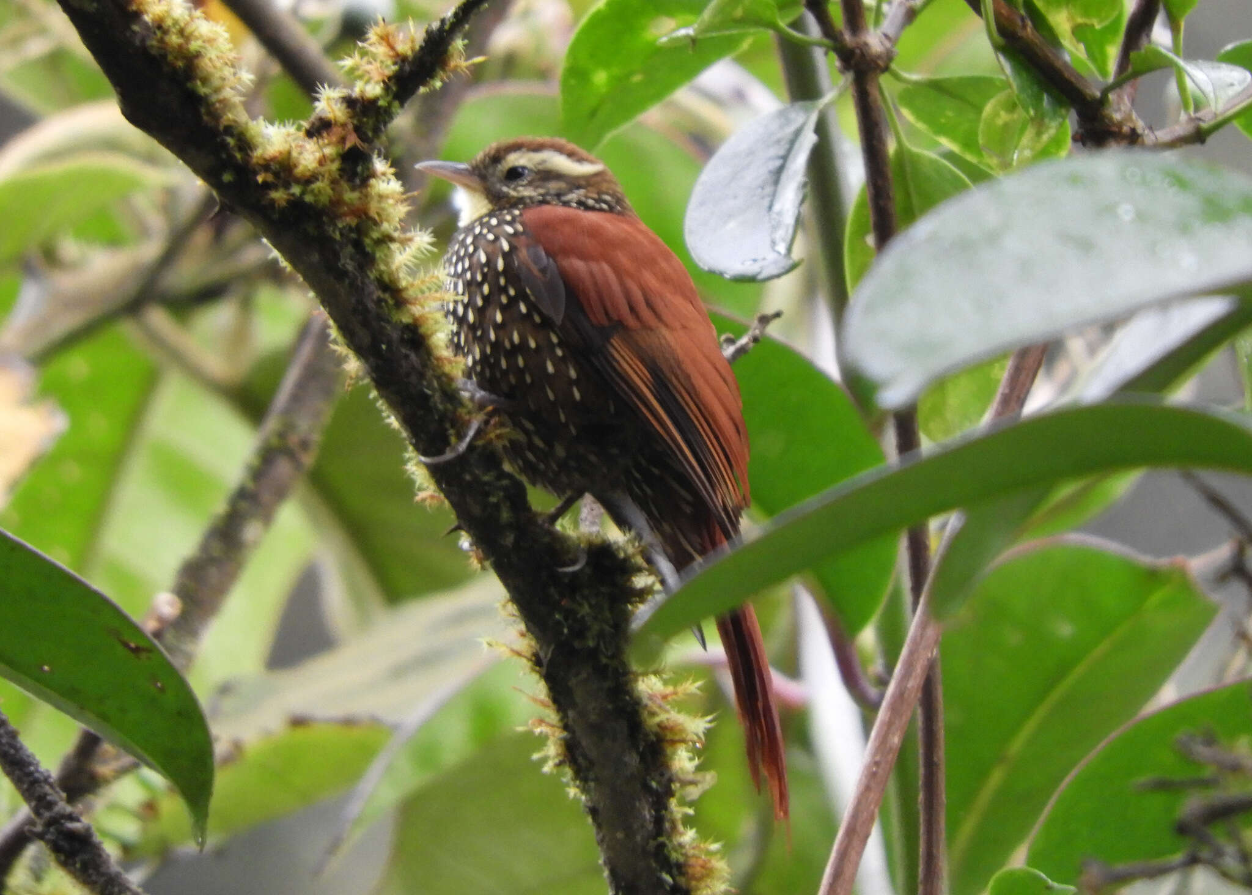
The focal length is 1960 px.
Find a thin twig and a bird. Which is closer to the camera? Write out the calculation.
Thin twig: at (258, 489), depth ≈ 42.9 cm
Bird: at (607, 377), depth ≈ 36.1 cm
Comparison: 36.1 < 42.9
Closer: bird
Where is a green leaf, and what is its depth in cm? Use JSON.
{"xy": [375, 692], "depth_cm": 45.0}
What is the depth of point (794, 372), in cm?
33.8
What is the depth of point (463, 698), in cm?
40.7
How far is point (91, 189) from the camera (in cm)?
48.4
